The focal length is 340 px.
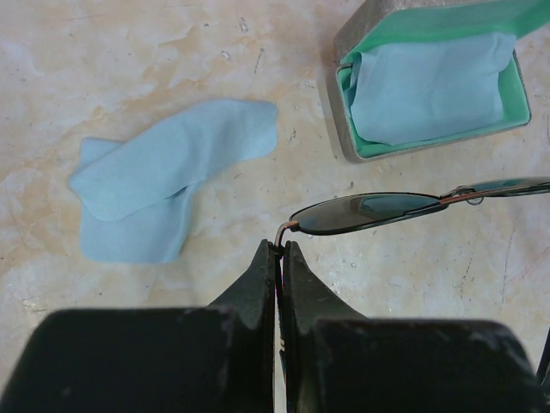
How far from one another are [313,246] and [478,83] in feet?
0.618

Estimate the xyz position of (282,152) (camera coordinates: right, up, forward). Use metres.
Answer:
(0.002, 0.036, 0.226)

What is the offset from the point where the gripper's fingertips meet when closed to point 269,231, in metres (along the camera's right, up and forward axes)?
(-0.007, 0.003, 0.072)

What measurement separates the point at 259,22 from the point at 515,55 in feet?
0.668

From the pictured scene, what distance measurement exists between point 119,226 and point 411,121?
0.213 m

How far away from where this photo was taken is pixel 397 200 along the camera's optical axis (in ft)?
0.435

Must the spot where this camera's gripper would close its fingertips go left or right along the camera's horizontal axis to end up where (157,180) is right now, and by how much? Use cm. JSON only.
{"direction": "left", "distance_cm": 7.2}

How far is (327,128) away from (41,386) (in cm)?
22.5

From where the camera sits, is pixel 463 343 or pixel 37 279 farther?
pixel 37 279

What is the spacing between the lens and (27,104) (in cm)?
19.0

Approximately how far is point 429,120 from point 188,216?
189 millimetres

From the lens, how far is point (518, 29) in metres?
0.245

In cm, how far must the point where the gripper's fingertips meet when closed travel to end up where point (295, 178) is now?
8.8

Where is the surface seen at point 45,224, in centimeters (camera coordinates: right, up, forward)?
(-13.2, -1.0, 18.8)

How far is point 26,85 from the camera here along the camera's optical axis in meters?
0.190

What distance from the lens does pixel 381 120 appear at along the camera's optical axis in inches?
9.54

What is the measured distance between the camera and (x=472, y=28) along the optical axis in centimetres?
22.6

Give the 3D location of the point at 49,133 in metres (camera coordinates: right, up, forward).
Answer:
(-0.133, 0.042, 0.192)

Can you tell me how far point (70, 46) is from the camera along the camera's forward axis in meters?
0.197

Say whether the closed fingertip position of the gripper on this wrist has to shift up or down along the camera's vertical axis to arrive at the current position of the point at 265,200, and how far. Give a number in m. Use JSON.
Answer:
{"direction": "up", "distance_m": 0.023}

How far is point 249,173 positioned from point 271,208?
2.7 centimetres

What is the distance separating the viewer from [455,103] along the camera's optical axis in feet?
0.851

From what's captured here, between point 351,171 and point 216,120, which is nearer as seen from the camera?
point 216,120

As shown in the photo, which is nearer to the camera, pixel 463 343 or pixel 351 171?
pixel 463 343

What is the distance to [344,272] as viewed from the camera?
0.232 m

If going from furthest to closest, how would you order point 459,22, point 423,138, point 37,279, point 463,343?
point 423,138 → point 459,22 → point 37,279 → point 463,343

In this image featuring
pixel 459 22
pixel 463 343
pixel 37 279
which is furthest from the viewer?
pixel 459 22
